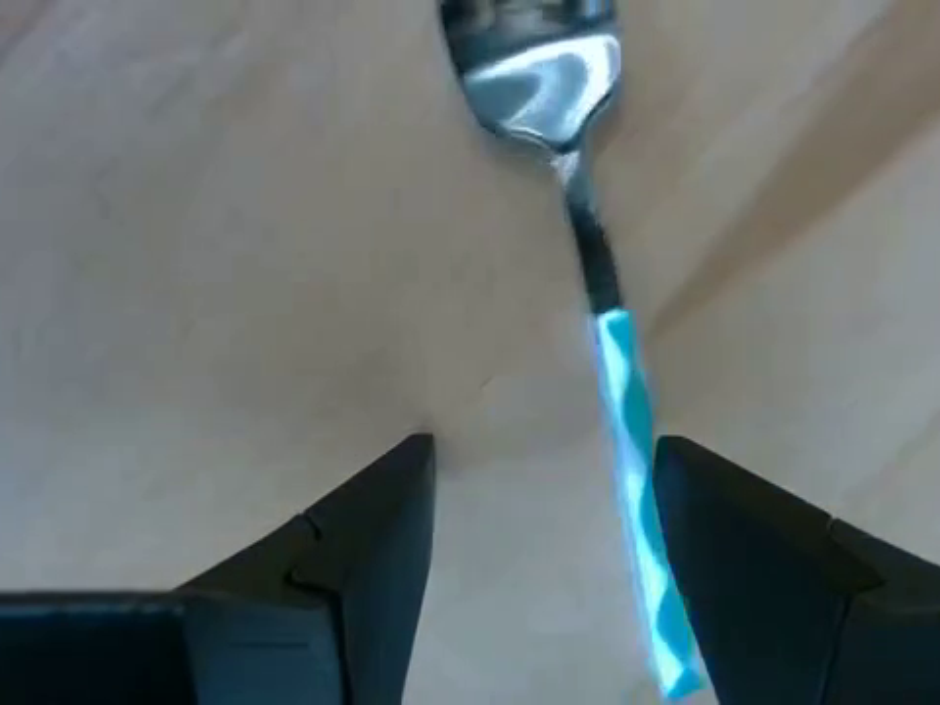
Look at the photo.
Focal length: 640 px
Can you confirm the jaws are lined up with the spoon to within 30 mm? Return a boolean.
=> False
